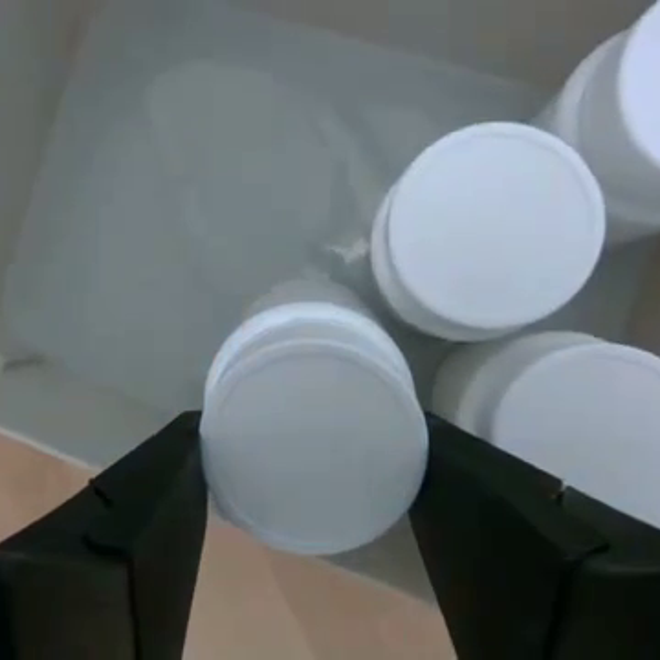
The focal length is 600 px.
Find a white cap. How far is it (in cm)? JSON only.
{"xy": [488, 235], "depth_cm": 10.0}
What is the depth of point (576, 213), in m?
0.097
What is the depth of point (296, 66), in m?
0.178
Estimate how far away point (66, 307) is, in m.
0.193
